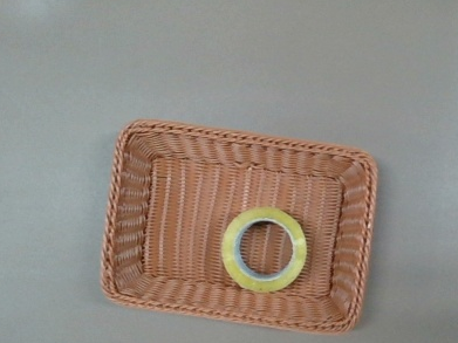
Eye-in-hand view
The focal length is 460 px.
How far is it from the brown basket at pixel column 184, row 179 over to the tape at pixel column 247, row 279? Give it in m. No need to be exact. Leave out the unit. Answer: 0.17
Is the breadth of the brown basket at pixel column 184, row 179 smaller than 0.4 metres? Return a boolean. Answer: true
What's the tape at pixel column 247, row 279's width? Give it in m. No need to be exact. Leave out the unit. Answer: 0.11
